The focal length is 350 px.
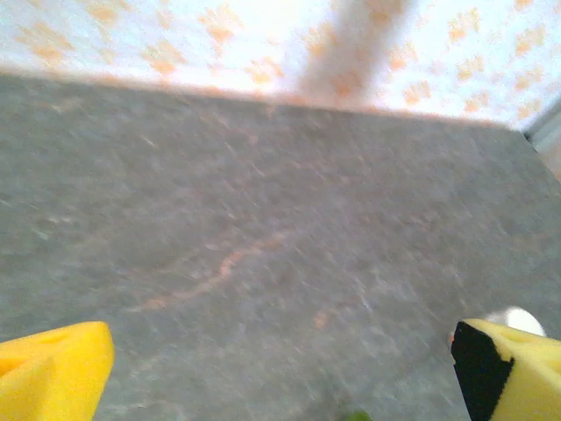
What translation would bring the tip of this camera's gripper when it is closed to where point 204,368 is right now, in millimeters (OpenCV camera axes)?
(-65, 105, 210)

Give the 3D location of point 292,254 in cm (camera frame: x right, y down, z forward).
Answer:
(1.8, 5.0, 39.5)

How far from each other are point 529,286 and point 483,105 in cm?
37.7

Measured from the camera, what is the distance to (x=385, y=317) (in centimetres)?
38.2

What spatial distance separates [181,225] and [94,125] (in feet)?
0.58

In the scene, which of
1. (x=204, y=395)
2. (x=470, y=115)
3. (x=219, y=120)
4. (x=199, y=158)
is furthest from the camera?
(x=470, y=115)

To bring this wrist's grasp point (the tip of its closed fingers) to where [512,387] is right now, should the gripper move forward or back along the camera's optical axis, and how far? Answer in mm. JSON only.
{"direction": "back", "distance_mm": 19}

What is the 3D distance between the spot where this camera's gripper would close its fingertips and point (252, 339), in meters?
0.25

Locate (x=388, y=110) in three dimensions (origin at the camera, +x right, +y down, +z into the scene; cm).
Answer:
(20.5, -18.4, 62.6)

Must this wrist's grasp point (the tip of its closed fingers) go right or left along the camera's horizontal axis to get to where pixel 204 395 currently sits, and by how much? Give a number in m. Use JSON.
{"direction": "left", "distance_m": 0.062}

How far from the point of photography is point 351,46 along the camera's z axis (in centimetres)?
51.5

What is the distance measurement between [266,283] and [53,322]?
196 mm

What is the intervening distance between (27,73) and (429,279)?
575 mm

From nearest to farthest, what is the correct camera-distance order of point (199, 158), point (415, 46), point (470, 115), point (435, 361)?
1. point (435, 361)
2. point (199, 158)
3. point (415, 46)
4. point (470, 115)

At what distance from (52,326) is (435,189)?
51.6 cm

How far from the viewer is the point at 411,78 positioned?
0.58 meters

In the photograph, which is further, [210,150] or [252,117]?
[252,117]

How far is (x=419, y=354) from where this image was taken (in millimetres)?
368

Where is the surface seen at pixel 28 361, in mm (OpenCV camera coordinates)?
(-50, 30, 68)

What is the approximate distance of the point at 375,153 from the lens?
1.777 feet

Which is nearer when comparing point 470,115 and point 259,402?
point 259,402

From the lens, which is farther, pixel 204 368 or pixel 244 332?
pixel 244 332

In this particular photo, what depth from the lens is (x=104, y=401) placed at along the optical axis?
27.1 centimetres

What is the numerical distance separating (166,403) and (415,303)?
0.29 m

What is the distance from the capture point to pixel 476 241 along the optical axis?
0.49m

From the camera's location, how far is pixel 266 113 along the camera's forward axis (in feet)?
1.72

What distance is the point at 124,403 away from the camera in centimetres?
27.4
